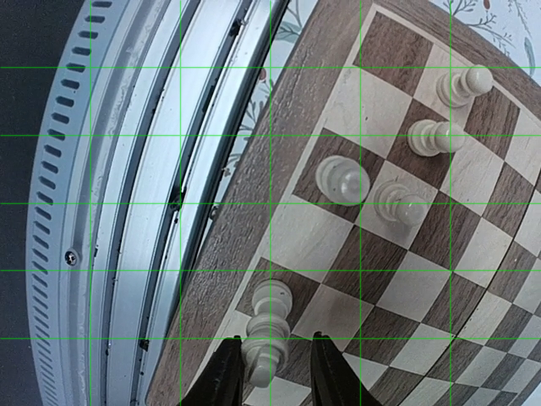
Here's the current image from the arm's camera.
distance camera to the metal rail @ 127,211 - 151 millimeters.
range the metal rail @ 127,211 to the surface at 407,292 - 155 millimeters.
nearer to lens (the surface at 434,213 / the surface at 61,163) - The surface at 434,213.
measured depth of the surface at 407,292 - 123 millimeters.
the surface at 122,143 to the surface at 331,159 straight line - 113 millimeters.
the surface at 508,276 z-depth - 118 millimeters.
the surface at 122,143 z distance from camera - 144 millimeters.
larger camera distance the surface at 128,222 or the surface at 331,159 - The surface at 128,222.
